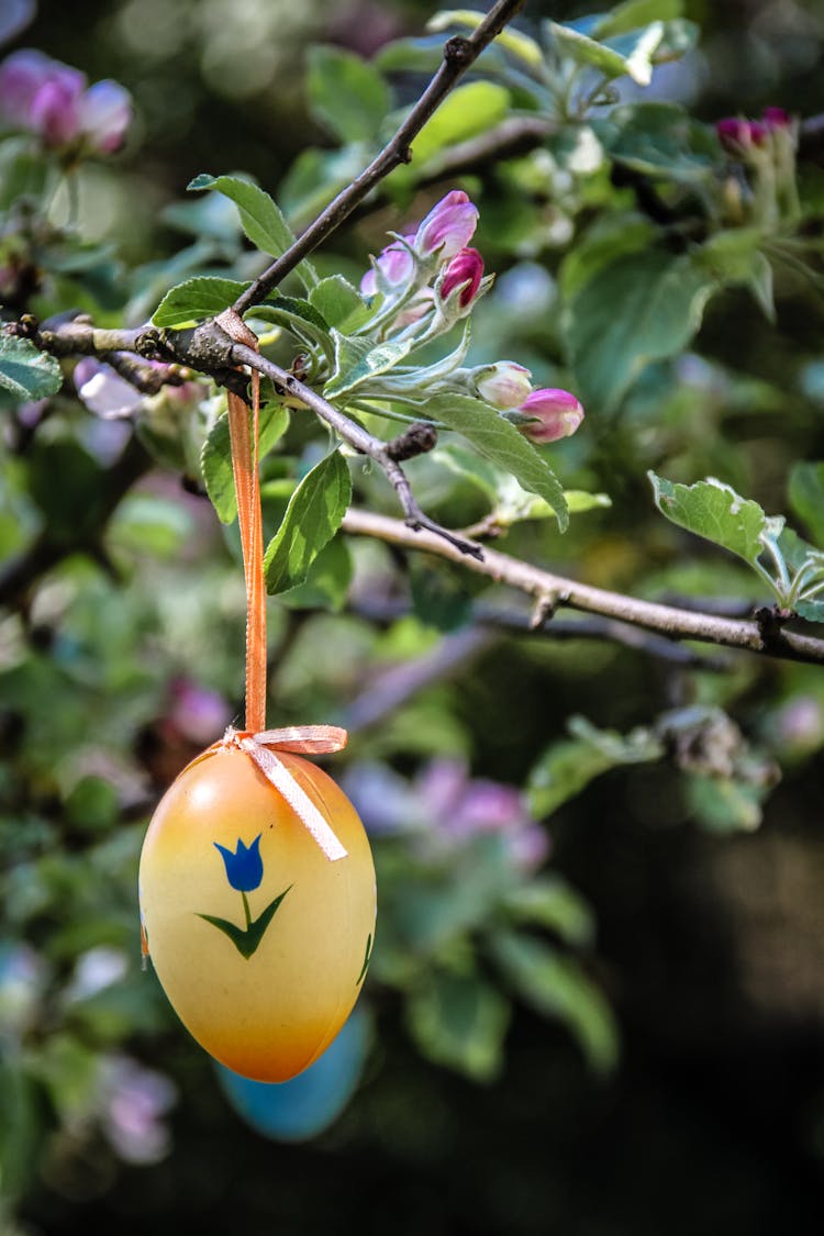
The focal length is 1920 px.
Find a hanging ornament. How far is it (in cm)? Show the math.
Pixel: (257, 860)
Edge pixels: (232, 316), (264, 1077)
Size in pixels = √((264 − 232)² + (1077 − 316)²) = 762 px
Physical size ≈ 12.8 cm
Distance from the camera = focal length × physical size ÷ size in pixels = 1920 × 12.8 ÷ 762 = 32.3 cm
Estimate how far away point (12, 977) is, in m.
0.576
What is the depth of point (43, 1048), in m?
0.606
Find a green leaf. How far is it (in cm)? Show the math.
Pixel: (632, 320)
Edge pixels: (574, 388), (692, 256)
Size in pixels = √((692 − 574)² + (388 − 256)²) = 177 px
Physical size ≈ 4.2 cm
Distance from the camera = focal length × physical size ÷ size in pixels = 1920 × 4.2 ÷ 177 = 45.6 cm
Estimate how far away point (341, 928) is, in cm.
32.6
